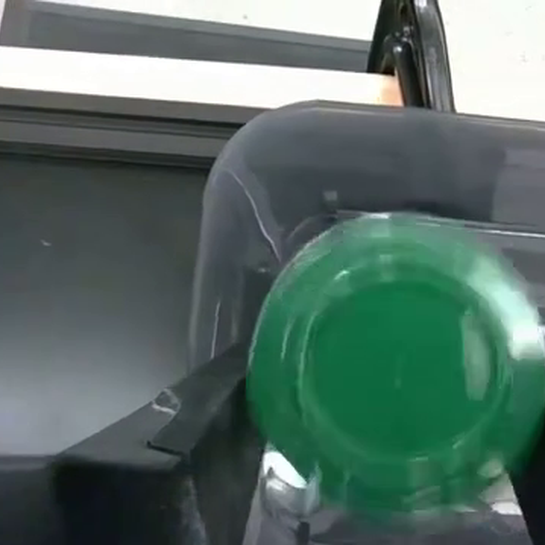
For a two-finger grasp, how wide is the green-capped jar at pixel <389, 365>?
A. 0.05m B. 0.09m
A
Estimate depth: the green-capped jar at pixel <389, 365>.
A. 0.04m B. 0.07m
B
